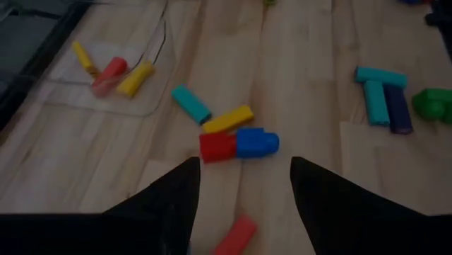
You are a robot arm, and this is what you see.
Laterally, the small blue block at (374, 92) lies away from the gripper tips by 21.8cm right.
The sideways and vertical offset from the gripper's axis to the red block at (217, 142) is 2.5cm left and 6.6cm down.
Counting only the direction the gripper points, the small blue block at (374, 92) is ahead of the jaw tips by 25.7cm.
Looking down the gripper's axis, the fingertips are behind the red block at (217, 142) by 18.5cm.
